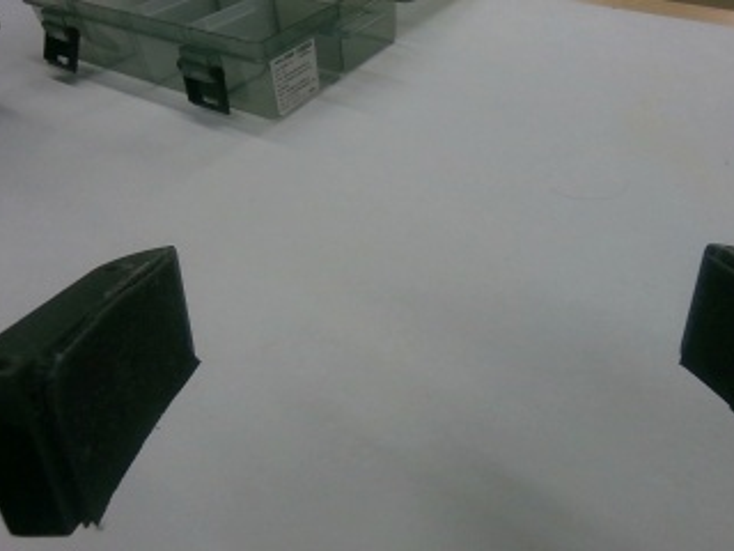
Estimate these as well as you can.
Operator: Would you say point (223,357) lies more than 8 cm from where the camera is?
Robot: Yes.
Operator: checking depth order, point (287,471) or point (30,497) nearer the camera?
Robot: point (30,497)
Operator: How far does the camera sit from point (235,359), in cm?
Robot: 16.6
Operator: Give me the range from the camera to point (604,393). (in cm)
Robot: 14.6
Operator: Is point (586,471) less than 10 cm away from where the picture was taken?
Robot: No.
